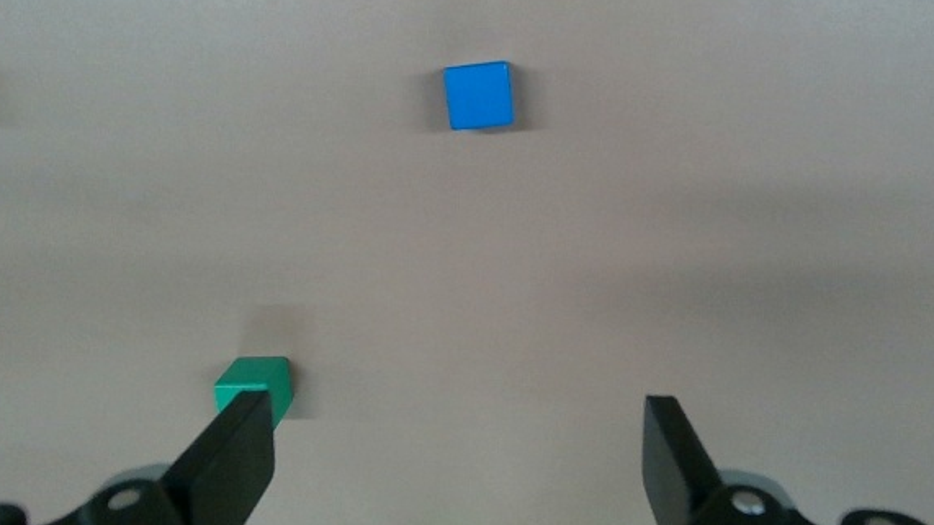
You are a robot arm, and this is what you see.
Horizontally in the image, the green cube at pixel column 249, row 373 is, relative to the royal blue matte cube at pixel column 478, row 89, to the left.
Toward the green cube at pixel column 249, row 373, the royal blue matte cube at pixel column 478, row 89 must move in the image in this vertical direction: down.
